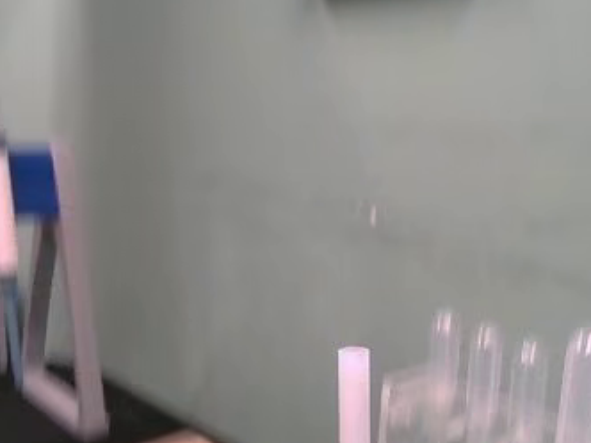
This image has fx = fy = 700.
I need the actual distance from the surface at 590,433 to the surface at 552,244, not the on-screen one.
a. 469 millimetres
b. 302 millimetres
a. 469 millimetres
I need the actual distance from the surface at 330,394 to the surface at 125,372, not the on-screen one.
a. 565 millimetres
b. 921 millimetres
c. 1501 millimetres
a. 565 millimetres
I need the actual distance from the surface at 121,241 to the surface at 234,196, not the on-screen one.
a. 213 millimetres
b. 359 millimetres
b. 359 millimetres
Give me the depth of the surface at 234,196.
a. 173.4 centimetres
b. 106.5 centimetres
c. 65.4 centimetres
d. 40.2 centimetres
b. 106.5 centimetres
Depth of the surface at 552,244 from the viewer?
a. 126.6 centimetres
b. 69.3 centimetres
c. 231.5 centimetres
b. 69.3 centimetres
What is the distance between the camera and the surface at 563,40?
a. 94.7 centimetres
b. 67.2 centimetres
b. 67.2 centimetres
